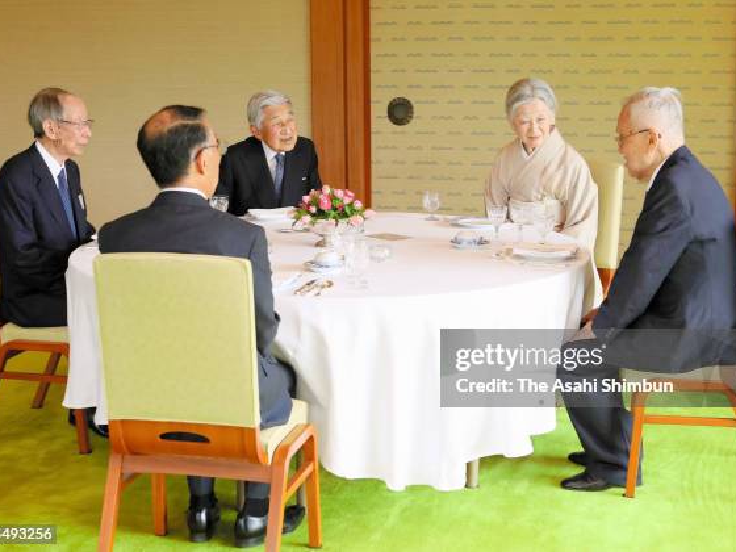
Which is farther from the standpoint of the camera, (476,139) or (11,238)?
(476,139)

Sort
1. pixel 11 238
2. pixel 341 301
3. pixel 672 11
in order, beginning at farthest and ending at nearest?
pixel 672 11
pixel 11 238
pixel 341 301

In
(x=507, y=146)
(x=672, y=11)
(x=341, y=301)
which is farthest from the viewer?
(x=672, y=11)

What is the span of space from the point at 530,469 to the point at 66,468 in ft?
5.55

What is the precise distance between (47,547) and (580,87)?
4.34 metres

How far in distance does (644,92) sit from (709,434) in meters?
1.46

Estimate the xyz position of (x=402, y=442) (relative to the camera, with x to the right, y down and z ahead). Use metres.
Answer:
(0.10, 0.50, 3.22)

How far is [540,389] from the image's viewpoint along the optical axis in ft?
11.5

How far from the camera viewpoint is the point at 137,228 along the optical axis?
287cm

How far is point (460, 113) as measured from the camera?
21.8ft

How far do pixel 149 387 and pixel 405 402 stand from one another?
2.66 feet

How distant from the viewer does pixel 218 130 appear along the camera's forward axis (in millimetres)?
6863

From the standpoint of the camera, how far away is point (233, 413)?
2727 millimetres

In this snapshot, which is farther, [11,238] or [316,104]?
[316,104]

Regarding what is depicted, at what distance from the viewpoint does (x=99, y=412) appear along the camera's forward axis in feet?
11.8

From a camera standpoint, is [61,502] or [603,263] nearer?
[61,502]

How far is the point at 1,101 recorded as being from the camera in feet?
23.2

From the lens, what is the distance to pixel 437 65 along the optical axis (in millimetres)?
6609

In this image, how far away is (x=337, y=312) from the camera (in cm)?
314

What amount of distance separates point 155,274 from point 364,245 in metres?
0.99

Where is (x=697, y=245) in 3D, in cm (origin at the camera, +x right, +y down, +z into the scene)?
(104, -10, 340)

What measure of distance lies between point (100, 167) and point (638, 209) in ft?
11.3

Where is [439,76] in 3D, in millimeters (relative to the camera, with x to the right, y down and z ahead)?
(440, -1224, 6617)
